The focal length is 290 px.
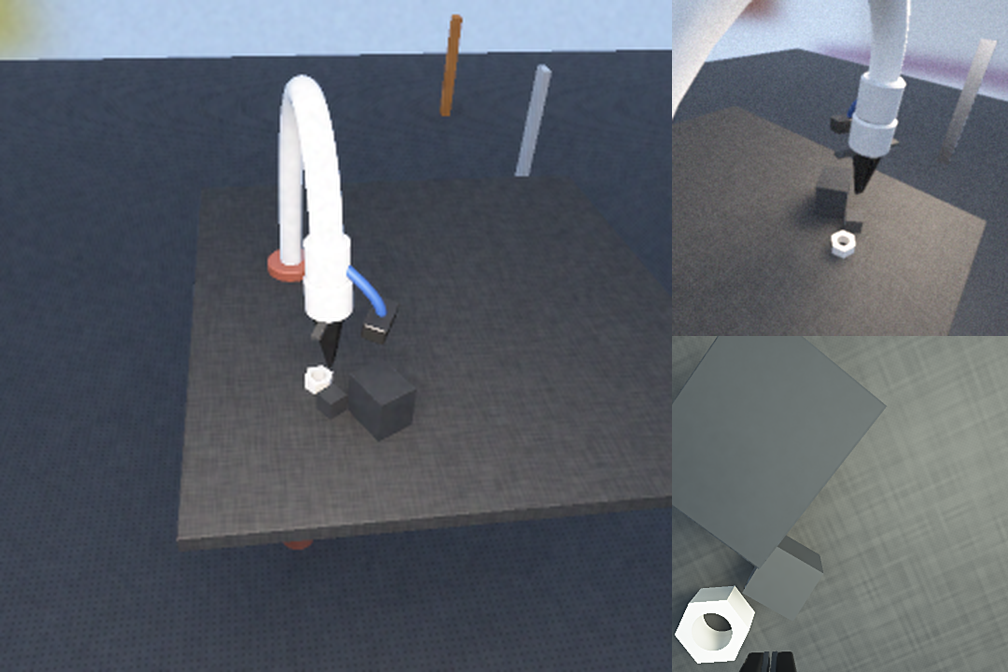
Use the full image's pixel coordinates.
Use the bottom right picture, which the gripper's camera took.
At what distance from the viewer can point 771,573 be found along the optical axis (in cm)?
15.1

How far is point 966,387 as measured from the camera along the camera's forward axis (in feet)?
0.602

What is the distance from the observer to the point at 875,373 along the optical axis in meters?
0.175

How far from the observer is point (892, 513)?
0.188 meters

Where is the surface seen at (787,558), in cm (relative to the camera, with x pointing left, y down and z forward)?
(2.8, 2.9, 15.1)

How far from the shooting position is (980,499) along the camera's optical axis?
195 millimetres

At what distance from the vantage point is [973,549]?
0.199m

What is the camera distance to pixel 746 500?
0.103 m

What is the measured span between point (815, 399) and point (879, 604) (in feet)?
0.472

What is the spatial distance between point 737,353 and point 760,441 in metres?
0.031

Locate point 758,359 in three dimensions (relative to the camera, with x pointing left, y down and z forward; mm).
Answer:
(28, -50, 97)

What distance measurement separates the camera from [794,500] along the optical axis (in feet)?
0.345

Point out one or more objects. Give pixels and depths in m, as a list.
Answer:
- cube [786,578]: 0.152 m
- nut [707,637]: 0.174 m
- box [754,438]: 0.100 m
